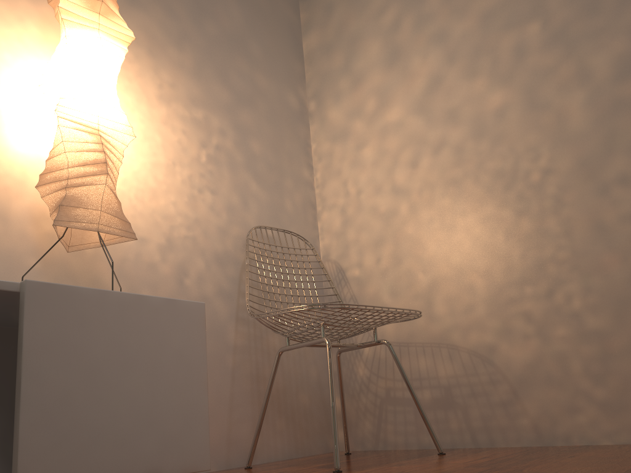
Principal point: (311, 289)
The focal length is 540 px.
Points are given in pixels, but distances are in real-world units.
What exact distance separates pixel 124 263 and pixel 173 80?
0.77 metres

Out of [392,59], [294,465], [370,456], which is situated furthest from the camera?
[392,59]

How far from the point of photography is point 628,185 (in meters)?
1.68

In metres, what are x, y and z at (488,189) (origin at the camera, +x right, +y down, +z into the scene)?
(0.64, -0.36, 1.98)

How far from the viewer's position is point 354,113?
8.03 ft

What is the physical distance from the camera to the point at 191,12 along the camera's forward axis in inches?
85.0

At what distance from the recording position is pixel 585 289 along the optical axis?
173 centimetres

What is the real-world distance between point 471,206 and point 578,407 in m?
0.79

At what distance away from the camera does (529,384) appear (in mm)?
1805

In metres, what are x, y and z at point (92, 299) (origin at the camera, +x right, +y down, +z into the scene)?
(-0.44, 0.02, 1.10)

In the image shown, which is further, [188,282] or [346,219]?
[346,219]

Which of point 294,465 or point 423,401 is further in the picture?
point 423,401

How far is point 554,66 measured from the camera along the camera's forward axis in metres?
1.88

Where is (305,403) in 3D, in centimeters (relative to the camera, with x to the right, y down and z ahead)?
(-3, 46, 219)

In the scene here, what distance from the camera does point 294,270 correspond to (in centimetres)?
214

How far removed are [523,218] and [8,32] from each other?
1.71 metres

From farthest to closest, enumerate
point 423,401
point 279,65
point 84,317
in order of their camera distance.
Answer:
point 279,65, point 423,401, point 84,317

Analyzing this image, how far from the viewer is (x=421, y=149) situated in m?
2.19

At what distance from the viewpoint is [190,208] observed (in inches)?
76.7

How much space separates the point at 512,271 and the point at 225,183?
1110 mm

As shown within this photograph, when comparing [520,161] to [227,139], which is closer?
[520,161]

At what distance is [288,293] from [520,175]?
3.25ft

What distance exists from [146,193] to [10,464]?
0.92m
